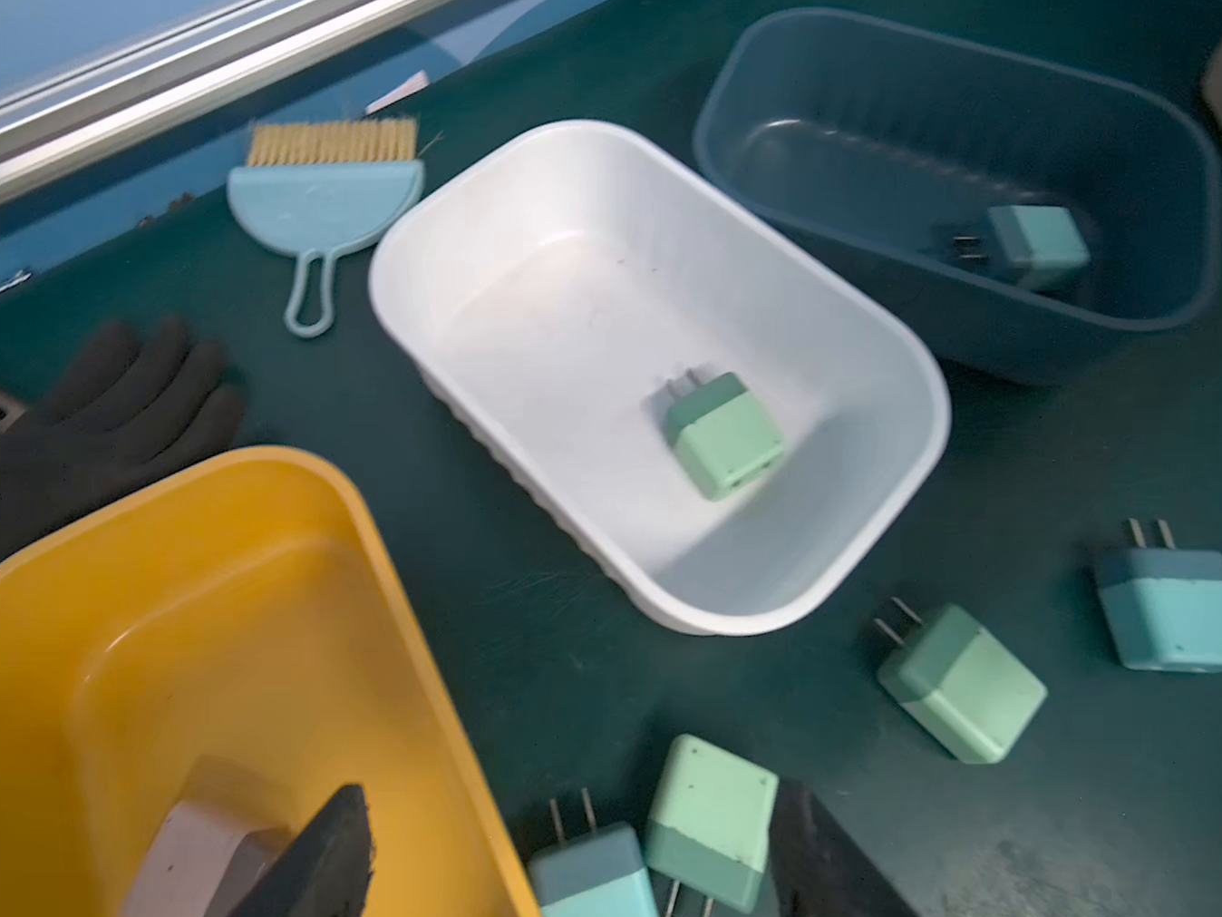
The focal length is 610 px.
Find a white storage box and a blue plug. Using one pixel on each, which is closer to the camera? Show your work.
White storage box: at (577, 275), depth ~ 34.3 cm
Blue plug: at (1170, 592), depth ~ 24.9 cm
Comparison: 24.9 < 34.3
Closer to the camera: blue plug
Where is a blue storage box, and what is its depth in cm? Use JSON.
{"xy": [874, 128], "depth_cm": 38.2}
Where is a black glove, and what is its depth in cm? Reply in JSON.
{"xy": [137, 414], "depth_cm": 29.4}
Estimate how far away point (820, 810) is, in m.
0.08
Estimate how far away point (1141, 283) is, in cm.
31.4
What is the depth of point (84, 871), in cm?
22.6
